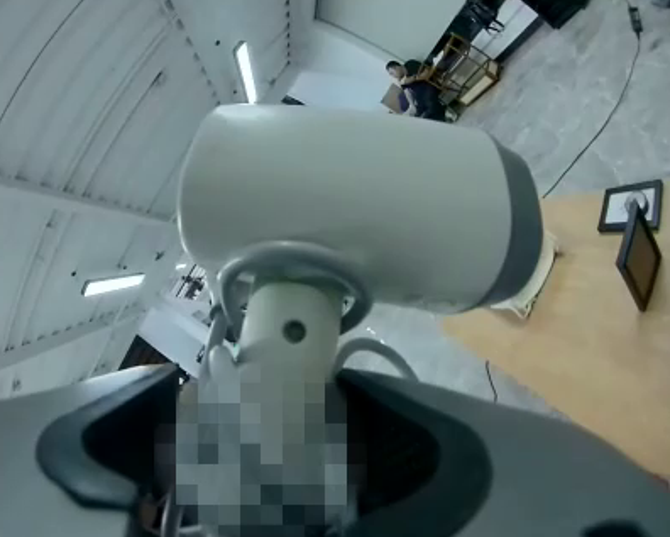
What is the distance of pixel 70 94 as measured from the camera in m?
0.88

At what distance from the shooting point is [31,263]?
4.025ft

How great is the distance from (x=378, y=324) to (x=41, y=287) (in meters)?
3.36

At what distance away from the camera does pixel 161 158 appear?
237.5 cm

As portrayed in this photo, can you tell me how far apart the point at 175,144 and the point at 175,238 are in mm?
1999

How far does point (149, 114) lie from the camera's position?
1.78 metres

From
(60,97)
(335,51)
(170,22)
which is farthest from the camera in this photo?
(335,51)

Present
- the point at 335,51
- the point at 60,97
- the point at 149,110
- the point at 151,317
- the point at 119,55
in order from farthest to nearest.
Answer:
the point at 151,317 → the point at 335,51 → the point at 149,110 → the point at 119,55 → the point at 60,97

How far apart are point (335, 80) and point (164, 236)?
431.9cm

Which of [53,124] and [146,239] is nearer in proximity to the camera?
[53,124]

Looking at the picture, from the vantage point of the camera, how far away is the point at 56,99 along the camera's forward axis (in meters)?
0.80

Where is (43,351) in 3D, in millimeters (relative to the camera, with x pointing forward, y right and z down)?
(1670, -3266, 1105)

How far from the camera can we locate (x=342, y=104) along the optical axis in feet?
16.00

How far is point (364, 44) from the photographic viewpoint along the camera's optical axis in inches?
129.90

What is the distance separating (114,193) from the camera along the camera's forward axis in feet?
6.28

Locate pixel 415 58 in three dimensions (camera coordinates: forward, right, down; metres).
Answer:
(3.235, 1.403, -3.074)

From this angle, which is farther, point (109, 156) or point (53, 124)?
point (109, 156)

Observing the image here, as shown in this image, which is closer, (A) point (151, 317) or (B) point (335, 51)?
(B) point (335, 51)

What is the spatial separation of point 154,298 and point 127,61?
4.19 meters

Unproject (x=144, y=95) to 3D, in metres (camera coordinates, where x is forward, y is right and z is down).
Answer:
(1.568, -1.631, -1.590)

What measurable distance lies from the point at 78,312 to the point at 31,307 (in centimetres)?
95.4

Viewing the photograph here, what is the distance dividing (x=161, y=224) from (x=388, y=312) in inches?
125.20

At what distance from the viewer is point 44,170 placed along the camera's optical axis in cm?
99.9
